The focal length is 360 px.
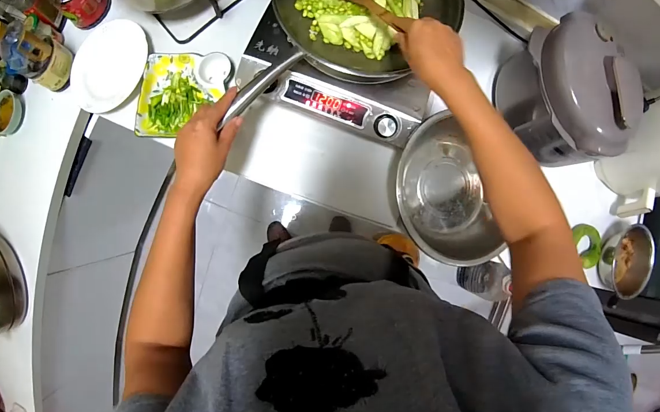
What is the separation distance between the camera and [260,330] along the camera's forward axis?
29.8 cm

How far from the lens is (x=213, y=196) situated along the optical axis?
1.385 meters

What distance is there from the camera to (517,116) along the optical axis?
61.3 cm

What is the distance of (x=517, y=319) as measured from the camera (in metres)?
0.272

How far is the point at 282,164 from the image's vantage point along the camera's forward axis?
65.6 cm

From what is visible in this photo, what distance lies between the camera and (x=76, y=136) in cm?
64.1

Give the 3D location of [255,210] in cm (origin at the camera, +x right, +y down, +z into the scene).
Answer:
(-29.7, 2.3, 140.4)

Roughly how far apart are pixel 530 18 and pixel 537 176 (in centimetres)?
53.0

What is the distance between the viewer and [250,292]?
1.344 ft

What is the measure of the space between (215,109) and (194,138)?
5.4 cm

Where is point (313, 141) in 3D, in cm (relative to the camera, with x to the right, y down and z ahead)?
(-3.0, -11.9, 65.2)

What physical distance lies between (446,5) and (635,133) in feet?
1.599

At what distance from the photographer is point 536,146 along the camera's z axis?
63.1 centimetres

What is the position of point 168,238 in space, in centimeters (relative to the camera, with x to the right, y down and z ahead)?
(-19.6, 4.6, 40.0)

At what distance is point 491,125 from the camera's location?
367 mm
